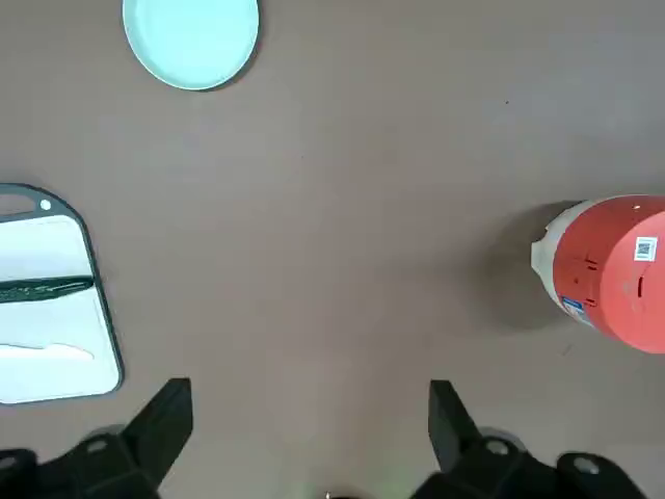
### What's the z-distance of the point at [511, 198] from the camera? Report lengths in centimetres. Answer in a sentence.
From where the picture was taken, the point at [511, 198] is about 59.1 centimetres away.

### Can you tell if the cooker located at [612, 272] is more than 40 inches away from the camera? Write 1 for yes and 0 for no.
0

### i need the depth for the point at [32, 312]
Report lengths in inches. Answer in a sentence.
From the viewpoint of this photo, the point at [32, 312] is 25.5 inches away.

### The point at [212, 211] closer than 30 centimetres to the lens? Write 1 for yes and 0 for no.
0

